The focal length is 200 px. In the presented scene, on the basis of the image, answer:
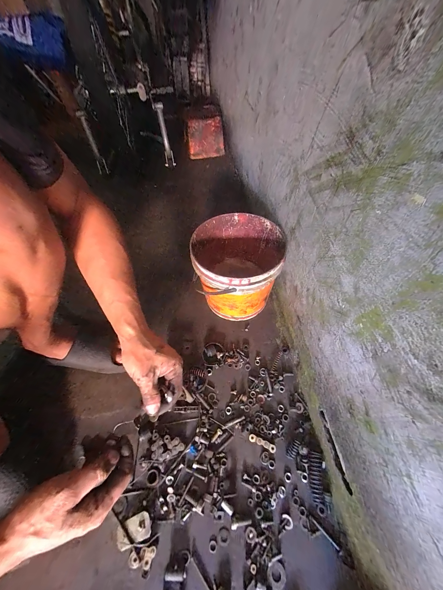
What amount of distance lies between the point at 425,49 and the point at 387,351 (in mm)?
237

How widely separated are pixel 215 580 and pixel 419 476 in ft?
1.048

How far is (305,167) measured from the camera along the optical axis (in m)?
0.314

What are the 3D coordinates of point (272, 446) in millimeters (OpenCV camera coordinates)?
(91, 273, 361)

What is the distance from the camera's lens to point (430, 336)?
15.6cm

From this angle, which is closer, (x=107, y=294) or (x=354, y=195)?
(x=354, y=195)

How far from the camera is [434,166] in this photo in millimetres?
141

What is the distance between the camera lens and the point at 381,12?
0.560ft

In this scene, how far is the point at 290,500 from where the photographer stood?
327 mm

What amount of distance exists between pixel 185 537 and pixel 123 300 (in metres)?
0.376

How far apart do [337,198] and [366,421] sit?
0.272m

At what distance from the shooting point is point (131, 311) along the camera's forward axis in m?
0.302

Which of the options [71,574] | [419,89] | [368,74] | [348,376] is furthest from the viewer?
[71,574]

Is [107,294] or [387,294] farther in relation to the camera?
[107,294]

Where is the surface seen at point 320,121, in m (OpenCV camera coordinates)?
(0.129, -0.227, 0.262)

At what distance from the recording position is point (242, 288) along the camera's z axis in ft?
1.241

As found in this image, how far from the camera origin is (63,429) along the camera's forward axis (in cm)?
39.2

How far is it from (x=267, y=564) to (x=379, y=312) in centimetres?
39.1

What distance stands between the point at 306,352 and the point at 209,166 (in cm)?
107.7

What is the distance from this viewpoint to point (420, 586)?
0.626ft

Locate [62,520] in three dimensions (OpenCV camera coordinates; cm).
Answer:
(-16.4, 23.2, 20.6)

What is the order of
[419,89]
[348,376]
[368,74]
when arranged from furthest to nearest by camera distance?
[348,376] → [368,74] → [419,89]
